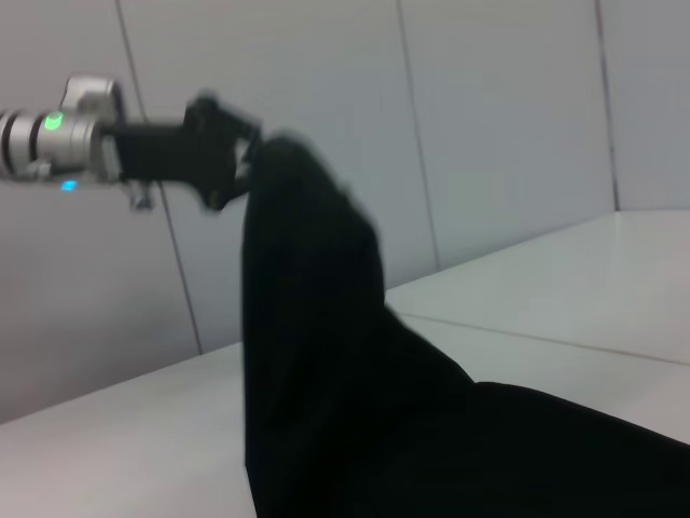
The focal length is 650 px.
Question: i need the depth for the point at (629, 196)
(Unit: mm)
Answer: 1205 millimeters.

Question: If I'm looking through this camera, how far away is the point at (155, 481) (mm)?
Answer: 491 millimeters.

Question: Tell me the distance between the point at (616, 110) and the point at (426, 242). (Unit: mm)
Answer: 448 millimeters.

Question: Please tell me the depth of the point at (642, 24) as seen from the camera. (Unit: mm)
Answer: 1104 millimeters.

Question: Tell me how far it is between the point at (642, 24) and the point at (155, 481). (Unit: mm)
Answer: 1044 millimeters.

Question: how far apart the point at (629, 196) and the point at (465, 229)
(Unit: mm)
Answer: 348 millimeters.

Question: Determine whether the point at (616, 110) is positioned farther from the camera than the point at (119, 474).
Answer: Yes.

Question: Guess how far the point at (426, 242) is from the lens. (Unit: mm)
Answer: 1046 millimeters.

